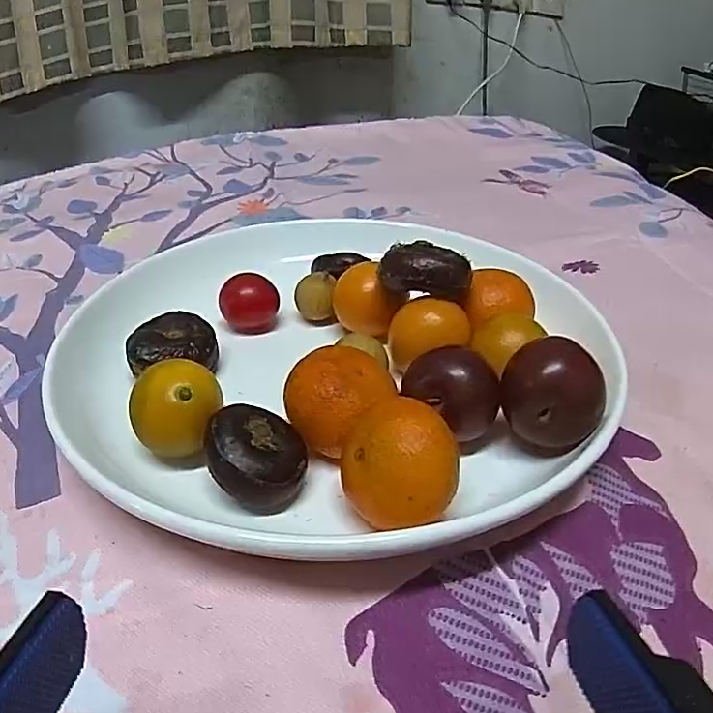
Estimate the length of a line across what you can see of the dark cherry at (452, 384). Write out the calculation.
Real size ~ 3.6 cm
Endpoints: (419, 356), (493, 418)
Size in the image = sqrt((493 - 419)**2 + (418 - 356)**2) = 97 px
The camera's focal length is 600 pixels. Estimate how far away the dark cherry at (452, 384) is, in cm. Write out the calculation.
Distance from the camera = focal length * real size / size in the image = 600 * 3.6 / 97 = 22.3 cm
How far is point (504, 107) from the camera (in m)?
1.08
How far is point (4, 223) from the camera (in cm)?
46.5
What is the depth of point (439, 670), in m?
0.17
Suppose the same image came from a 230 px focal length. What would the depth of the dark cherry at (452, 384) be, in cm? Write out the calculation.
Distance from the camera = focal length * real size / size in the image = 230 * 3.6 / 97 = 8.5 cm
